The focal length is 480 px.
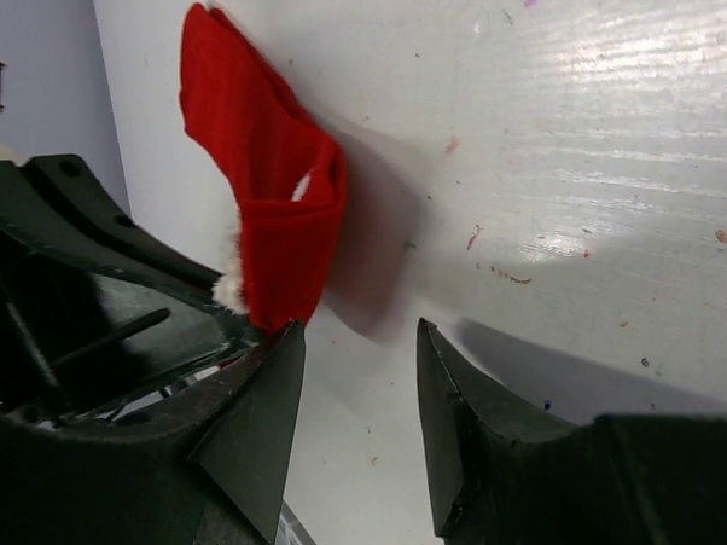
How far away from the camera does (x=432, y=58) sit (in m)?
0.14

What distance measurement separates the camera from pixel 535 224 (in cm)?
11.8

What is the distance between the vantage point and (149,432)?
0.07 meters

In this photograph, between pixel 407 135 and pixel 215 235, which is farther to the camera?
pixel 215 235

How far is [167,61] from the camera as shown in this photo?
36.5cm

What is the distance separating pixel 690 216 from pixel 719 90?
23mm

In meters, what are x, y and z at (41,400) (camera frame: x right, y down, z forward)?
(-0.120, 0.048, 0.177)

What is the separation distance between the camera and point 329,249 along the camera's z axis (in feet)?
0.53

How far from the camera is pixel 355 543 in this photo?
249 millimetres

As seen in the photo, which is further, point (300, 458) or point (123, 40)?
point (123, 40)

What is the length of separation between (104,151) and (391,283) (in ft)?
2.02

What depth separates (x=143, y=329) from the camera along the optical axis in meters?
0.17

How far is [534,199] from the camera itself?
117 mm

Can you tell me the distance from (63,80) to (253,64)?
1.737 feet

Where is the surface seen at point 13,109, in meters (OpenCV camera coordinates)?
(-0.425, -0.199, 0.584)

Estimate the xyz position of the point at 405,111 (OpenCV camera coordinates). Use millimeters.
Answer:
(13, -51, 151)

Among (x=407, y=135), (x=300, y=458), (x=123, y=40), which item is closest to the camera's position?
(x=407, y=135)

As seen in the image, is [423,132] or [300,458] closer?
[423,132]

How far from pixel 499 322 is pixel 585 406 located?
0.03 meters

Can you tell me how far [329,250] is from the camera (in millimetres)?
162

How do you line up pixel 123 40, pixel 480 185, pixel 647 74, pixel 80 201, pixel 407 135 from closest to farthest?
pixel 647 74 → pixel 480 185 → pixel 407 135 → pixel 80 201 → pixel 123 40

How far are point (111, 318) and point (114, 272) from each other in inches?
0.81

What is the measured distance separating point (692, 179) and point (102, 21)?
2.156ft
